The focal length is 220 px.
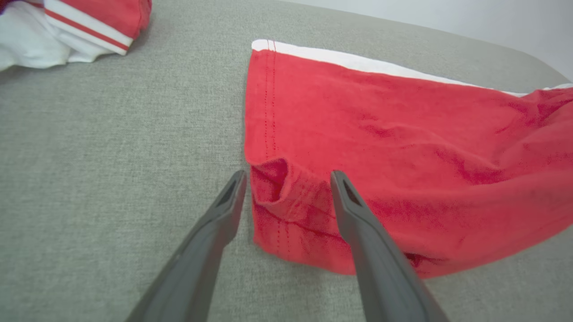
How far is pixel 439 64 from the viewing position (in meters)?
0.246

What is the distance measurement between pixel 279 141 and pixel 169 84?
0.088 meters

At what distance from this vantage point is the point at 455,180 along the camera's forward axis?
0.135 m

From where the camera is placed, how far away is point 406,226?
0.117m

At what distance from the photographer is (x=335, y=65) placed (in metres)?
0.166

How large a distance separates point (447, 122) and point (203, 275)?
19.3 cm

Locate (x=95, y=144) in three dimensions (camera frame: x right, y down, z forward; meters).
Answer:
(-0.103, -0.006, 0.117)

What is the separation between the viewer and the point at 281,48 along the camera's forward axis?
0.162 meters

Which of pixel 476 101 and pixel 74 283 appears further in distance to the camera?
pixel 476 101

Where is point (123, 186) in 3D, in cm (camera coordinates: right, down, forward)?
(-8.1, 1.6, 10.8)

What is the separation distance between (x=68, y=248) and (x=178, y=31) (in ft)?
0.589

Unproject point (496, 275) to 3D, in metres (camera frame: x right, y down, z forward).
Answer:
(0.122, 0.070, 0.118)

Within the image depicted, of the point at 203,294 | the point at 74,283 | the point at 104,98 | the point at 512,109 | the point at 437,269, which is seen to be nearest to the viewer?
the point at 203,294

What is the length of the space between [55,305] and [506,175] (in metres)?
0.254

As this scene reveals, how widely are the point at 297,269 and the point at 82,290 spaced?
0.299ft

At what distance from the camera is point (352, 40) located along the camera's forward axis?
239 millimetres

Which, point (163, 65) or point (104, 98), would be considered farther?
point (163, 65)

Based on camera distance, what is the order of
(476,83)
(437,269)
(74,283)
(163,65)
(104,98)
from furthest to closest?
(476,83), (163,65), (104,98), (437,269), (74,283)

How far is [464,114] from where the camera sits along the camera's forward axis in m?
0.175

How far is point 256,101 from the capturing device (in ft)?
0.446

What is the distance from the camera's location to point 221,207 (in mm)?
82

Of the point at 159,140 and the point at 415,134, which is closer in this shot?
the point at 159,140

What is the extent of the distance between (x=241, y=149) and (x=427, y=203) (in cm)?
11.0
